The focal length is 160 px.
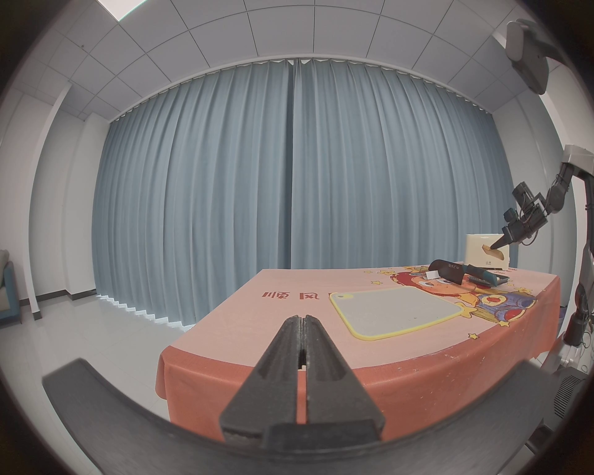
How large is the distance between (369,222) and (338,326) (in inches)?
42.85

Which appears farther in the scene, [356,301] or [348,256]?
[348,256]

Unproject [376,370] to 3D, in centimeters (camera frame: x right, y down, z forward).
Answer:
(8.9, 14.9, 13.5)

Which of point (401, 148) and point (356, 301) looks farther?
point (401, 148)

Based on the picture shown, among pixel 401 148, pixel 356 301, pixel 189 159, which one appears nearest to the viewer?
pixel 356 301

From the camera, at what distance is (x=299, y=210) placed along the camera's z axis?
1.182 metres

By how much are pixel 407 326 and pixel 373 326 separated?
5.8cm

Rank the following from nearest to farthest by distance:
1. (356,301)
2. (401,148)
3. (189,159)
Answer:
(356,301) < (401,148) < (189,159)

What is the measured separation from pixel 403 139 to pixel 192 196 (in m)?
1.939

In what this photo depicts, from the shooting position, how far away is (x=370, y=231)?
46.21 inches

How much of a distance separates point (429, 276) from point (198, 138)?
6.275 feet

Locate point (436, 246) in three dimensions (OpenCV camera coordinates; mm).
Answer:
(1243, 83, 1147)

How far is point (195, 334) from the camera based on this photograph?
0.657 feet

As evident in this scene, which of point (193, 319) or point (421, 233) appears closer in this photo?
point (421, 233)

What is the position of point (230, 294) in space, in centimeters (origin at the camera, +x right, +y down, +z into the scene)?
(-55.1, 48.0, 124.0)

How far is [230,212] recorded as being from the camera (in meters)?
1.223

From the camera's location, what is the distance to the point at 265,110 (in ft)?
3.952

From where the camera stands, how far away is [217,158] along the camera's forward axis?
121.7 centimetres

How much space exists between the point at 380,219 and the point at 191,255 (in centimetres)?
158.4

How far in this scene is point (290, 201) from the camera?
1.186 m

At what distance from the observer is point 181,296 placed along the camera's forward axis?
4.076 ft

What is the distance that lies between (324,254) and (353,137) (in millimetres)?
1016

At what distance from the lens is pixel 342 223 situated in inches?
46.52
